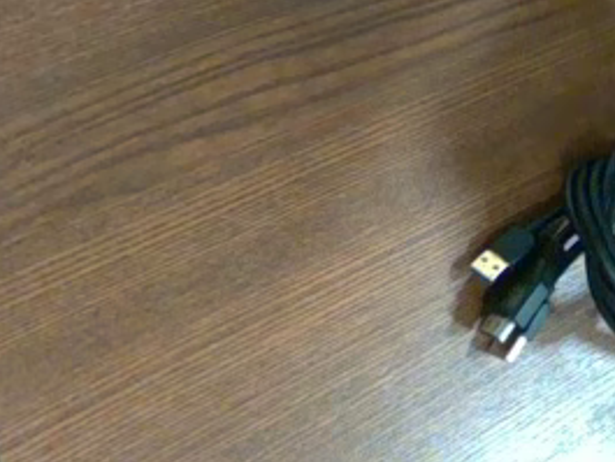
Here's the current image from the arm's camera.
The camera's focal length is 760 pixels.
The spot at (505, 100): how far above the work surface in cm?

0.0

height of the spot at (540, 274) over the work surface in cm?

1.6

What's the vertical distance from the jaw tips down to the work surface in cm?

19.8

